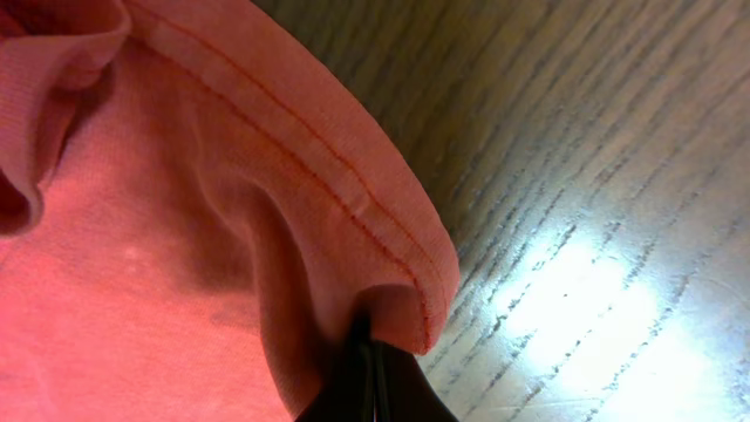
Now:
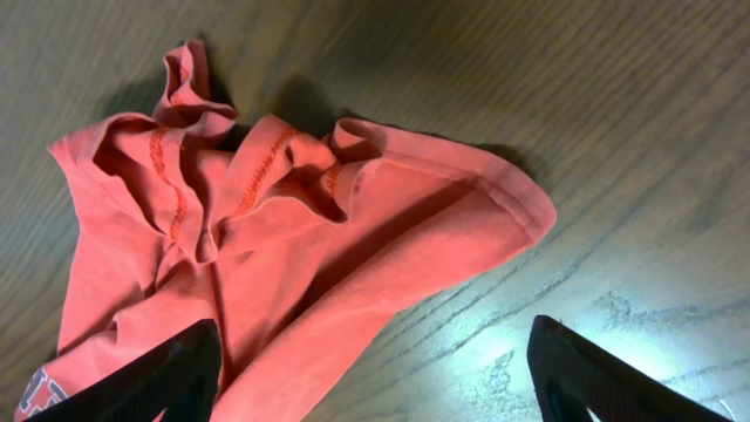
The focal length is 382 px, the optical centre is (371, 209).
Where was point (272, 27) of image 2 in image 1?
out of view
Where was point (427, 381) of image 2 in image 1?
out of view
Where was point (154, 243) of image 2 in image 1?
out of view
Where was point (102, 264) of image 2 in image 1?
out of view
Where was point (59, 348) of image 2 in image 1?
out of view
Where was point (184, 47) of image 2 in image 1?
out of view
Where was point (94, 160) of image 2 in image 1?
out of view
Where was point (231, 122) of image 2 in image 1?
out of view
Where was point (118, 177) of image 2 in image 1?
out of view
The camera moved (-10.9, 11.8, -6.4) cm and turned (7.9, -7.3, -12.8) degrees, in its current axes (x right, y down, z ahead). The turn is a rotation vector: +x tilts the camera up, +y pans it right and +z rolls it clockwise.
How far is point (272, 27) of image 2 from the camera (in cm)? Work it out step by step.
Same point in image 1: out of view, so can't triangulate
Estimated depth ≈ 20.6 cm
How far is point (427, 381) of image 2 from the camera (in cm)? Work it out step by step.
Same point in image 1: out of view, so can't triangulate
Estimated depth ≈ 21.6 cm
